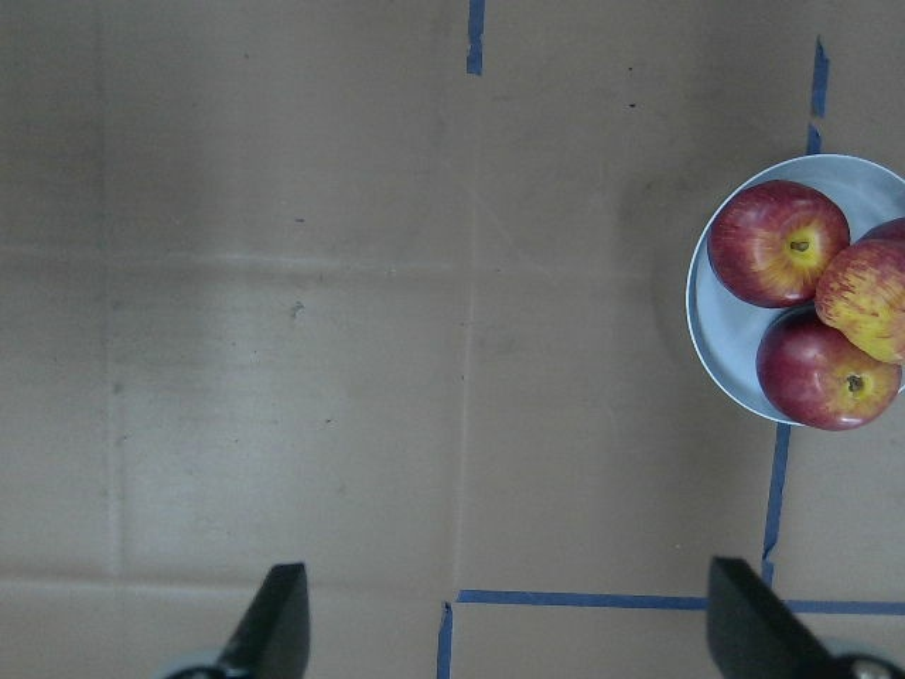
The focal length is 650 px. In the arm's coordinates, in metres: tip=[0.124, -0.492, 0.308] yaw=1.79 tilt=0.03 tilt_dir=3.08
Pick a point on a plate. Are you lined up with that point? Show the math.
Plate: at (702, 304)
Spot straight below the gripper: (470, 394)
Offset right in the image ≈ 0.157 m
Offset up in the image ≈ 0.061 m
Image right, in the arm's axes = (cos(yaw), sin(yaw)) = (cos(1.79), sin(1.79)) = (-0.217, 0.976)
Image up, in the arm's axes = (-sin(yaw), cos(yaw)) = (-0.976, -0.217)
Move = offset right × image right + offset up × image up = 0.157 × (-0.217, 0.976) + 0.061 × (-0.976, -0.217) = (-0.094, 0.140) m
Goal = tip + move = (0.124, -0.492) + (-0.094, 0.140) = (0.030, -0.352) m
Distance to move = √((-0.094)² + 0.140²) = 0.169 m
Lined up (within 0.02 m)? 0.169 ≥ 0.02, so no
